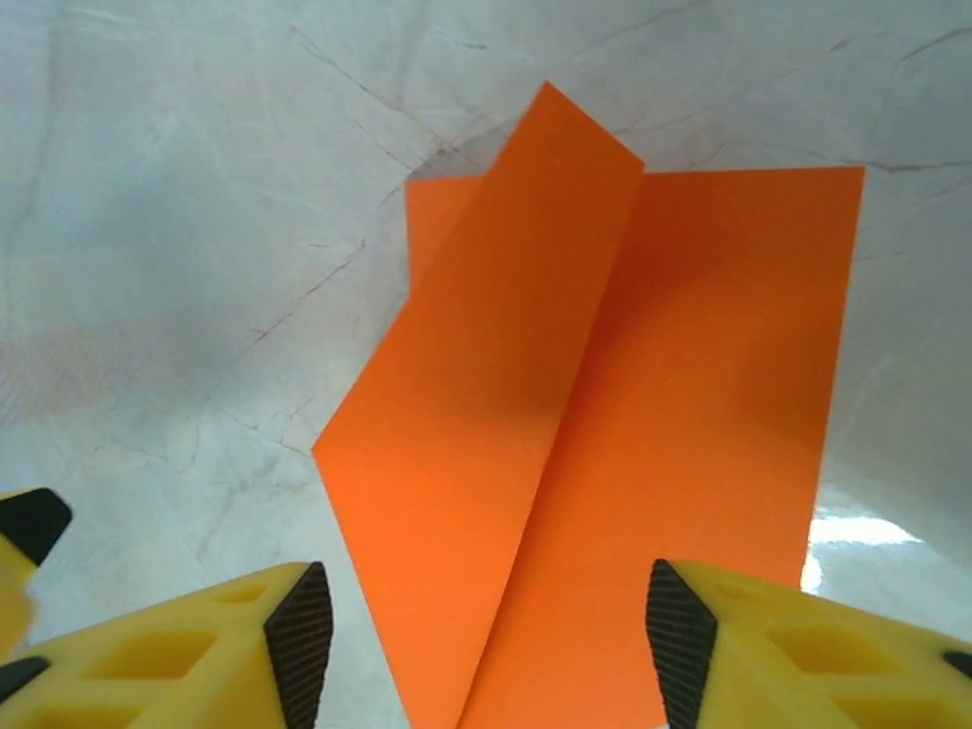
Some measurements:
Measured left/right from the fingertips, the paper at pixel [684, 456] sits 1.6 in right.
